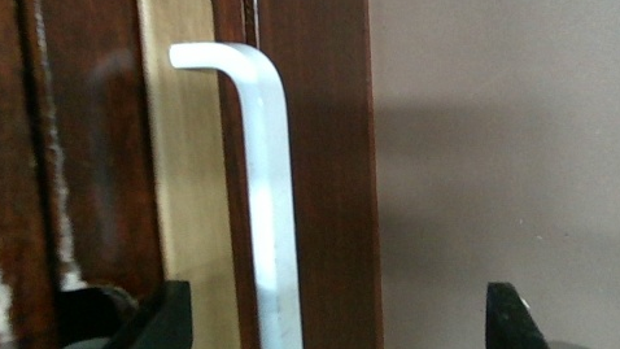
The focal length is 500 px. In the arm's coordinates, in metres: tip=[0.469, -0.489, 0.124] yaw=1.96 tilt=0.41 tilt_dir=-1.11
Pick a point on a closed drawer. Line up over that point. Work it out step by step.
Closed drawer: pixel (107, 61)
Going straight down, the gripper lands at: (446, 201)
Gap right in the image ≈ -0.042 m
Gap up in the image ≈ 0.081 m
Image right, in the arm's axes = (cos(yaw), sin(yaw)) = (cos(1.96), sin(1.96)) = (-0.379, 0.925)
Image up, in the arm's axes = (-sin(yaw), cos(yaw)) = (-0.925, -0.379)
Move = gap right × image right + gap up × image up = -0.042 × (-0.379, 0.925) + 0.081 × (-0.925, -0.379) = (-0.059, -0.070) m
New position = tip + move = (0.469, -0.489) + (-0.059, -0.070) = (0.410, -0.559) m
Length of the move = √((-0.059)² + (-0.070)²) = 0.092 m
Already lined up (within 0.02 m)? 0.092 ≥ 0.02, so no
